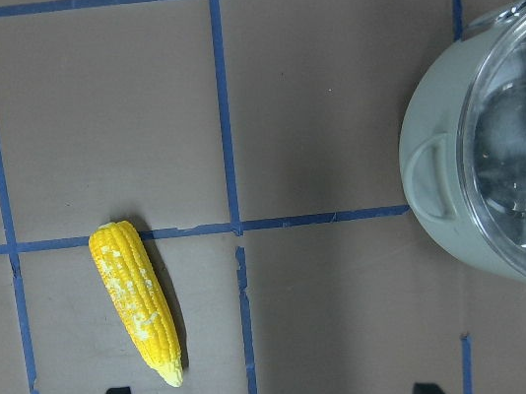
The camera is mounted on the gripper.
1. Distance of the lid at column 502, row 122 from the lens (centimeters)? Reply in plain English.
Along the camera's viewing axis, the lid at column 502, row 122 is 43.0cm out.
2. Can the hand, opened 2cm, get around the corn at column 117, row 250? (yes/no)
No
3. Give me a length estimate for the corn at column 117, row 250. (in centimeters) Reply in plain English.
The object referred to as the corn at column 117, row 250 is roughly 18.7cm long.
